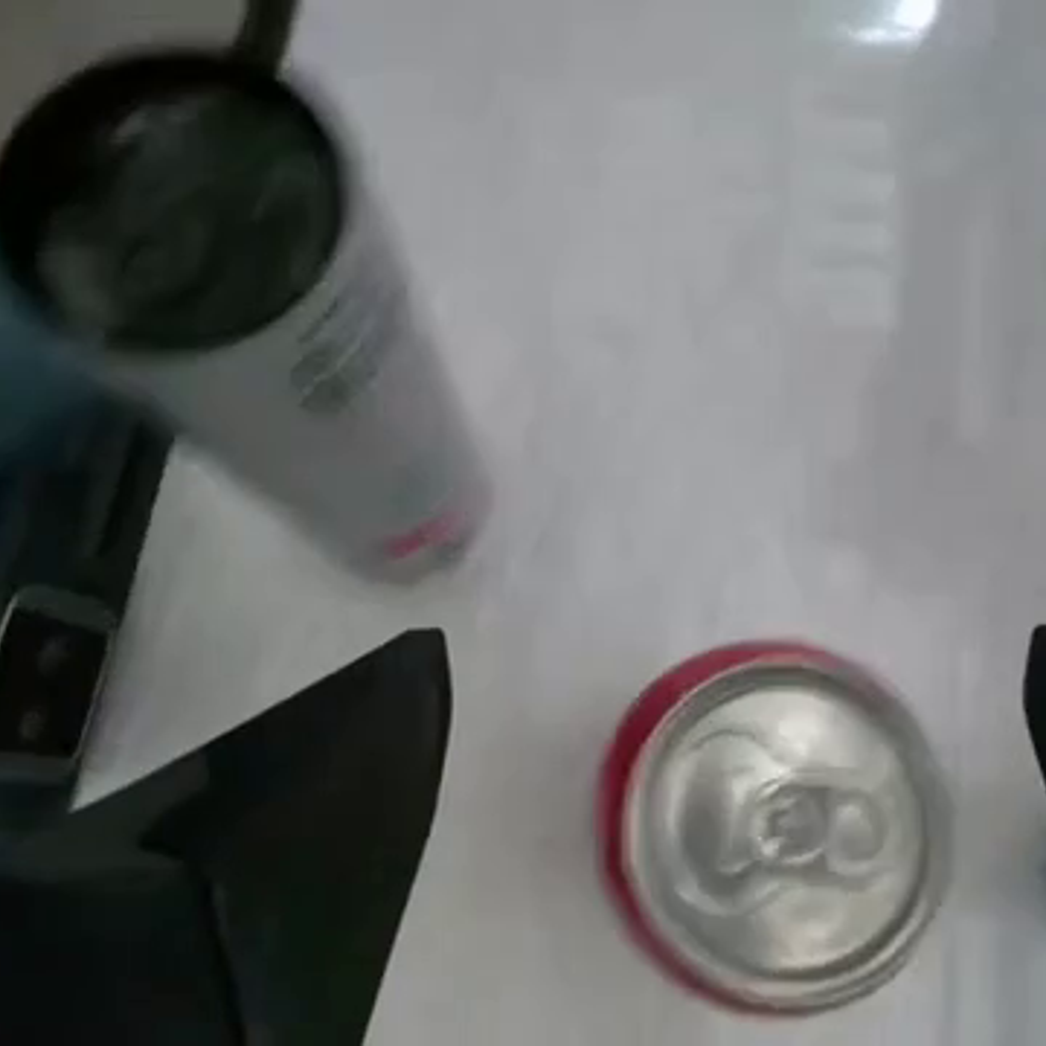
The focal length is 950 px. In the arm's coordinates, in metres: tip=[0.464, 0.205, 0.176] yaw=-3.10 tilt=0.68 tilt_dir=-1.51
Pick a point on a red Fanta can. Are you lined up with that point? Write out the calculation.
Red Fanta can: pixel (785, 823)
Where the gripper would land if lowered vertically: (730, 734)
Offset right in the image ≈ 0.009 m
Offset up in the image ≈ -0.014 m
Image right, in the arm's axes = (cos(yaw), sin(yaw)) = (cos(-3.10), sin(-3.10)) = (-0.999, -0.042)
Image up, in the arm's axes = (-sin(yaw), cos(yaw)) = (0.042, -0.999)
Move = offset right · image right + offset up · image up = 0.009 · (-0.999, -0.042) + (-0.014) · (0.042, -0.999) = (-0.010, 0.014) m
New position = tip + move = (0.464, 0.205) + (-0.010, 0.014) = (0.454, 0.219) m
Length of the move = √((-0.010)² + 0.014²) = 0.017 m
Lined up (within 0.02 m)? 0.017 < 0.02, so yes
